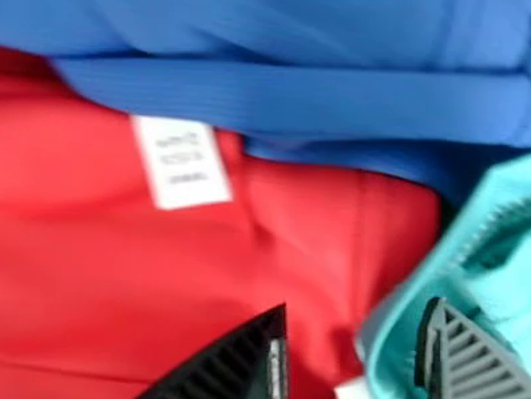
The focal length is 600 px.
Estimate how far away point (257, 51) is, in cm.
10.1
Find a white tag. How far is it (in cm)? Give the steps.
Position in the image: (182, 162)
Opposite edges: (172, 119), (194, 206)
Span in the image = √((194 − 172)² + (206 − 119)²) = 90 px
Physical span ≈ 1.6 cm
Distance = focal length × physical span / span in the image = 600 × 1.6 / 90 = 10.7 cm
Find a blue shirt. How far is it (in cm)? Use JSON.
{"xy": [292, 19], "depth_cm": 9.7}
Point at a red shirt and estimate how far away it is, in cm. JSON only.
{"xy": [64, 312], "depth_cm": 12.4}
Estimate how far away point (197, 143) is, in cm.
10.7
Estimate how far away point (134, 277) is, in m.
0.126
